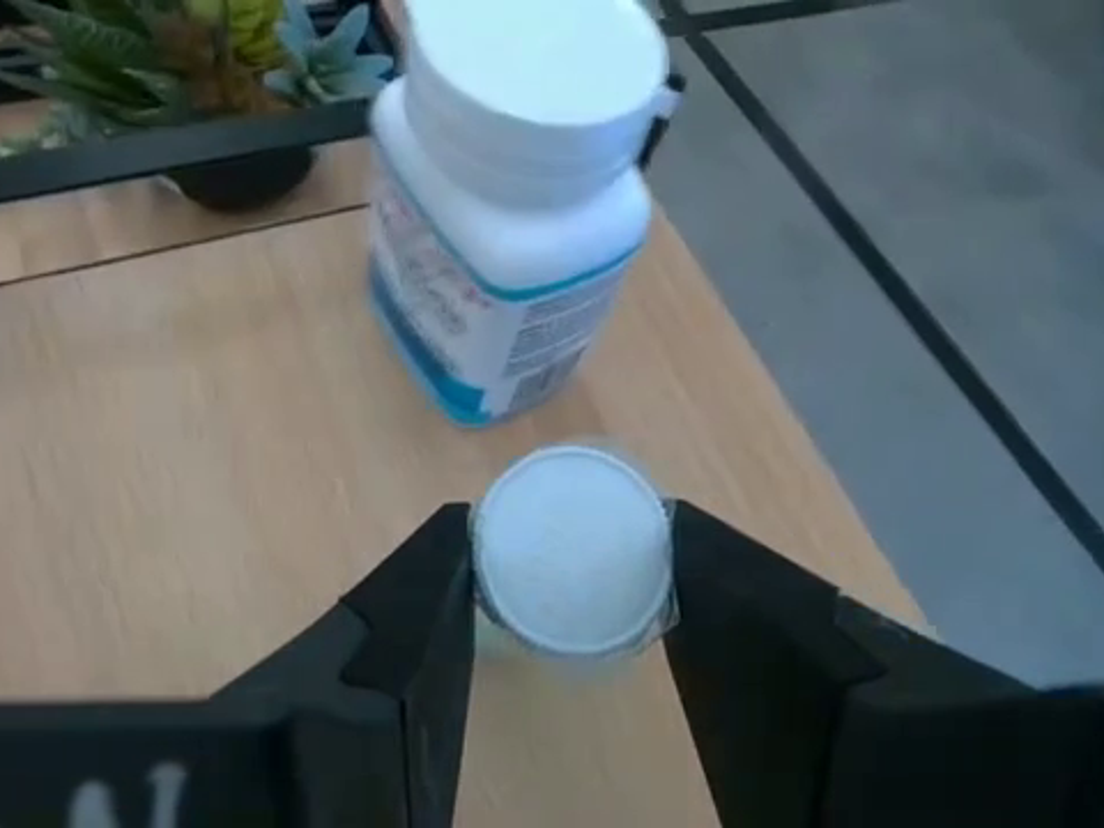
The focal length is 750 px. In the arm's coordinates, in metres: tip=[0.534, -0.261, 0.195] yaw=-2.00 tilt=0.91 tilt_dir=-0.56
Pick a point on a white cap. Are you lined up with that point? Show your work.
White cap: pixel (569, 548)
Where the gripper would land, going straight down: (573, 533)
Offset right in the image ≈ -0.004 m
Offset up in the image ≈ -0.007 m
Image right, in the arm's axes = (cos(yaw), sin(yaw)) = (cos(-2.00), sin(-2.00)) = (-0.416, -0.909)
Image up, in the arm's axes = (-sin(yaw), cos(yaw)) = (0.909, -0.416)
Move = offset right · image right + offset up · image up = -0.004 · (-0.416, -0.909) + (-0.007) · (0.909, -0.416) = (-0.005, 0.007) m
Target = tip + move = (0.534, -0.261) + (-0.005, 0.007) = (0.529, -0.254) m
Length of the move = √((-0.005)² + 0.007²) = 0.009 m
Lined up (within 0.02 m)? 0.009 < 0.02, so yes
